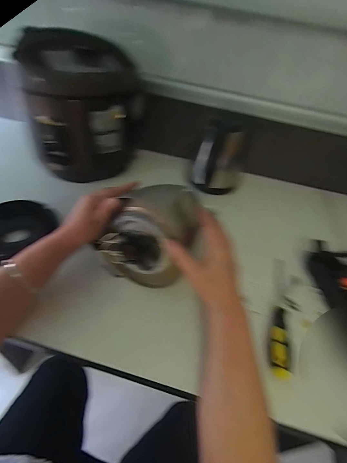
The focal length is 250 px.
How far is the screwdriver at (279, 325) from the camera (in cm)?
36.5
